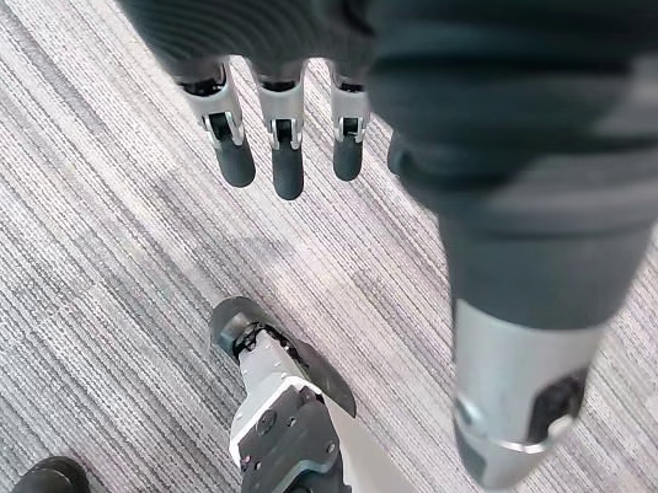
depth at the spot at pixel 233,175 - 17.6 centimetres
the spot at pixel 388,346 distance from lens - 44.1 centimetres
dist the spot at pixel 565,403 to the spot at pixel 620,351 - 55.5 centimetres
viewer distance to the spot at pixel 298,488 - 17.1 centimetres
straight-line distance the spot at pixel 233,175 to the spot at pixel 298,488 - 14.8 centimetres
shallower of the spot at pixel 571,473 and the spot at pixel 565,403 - the spot at pixel 565,403
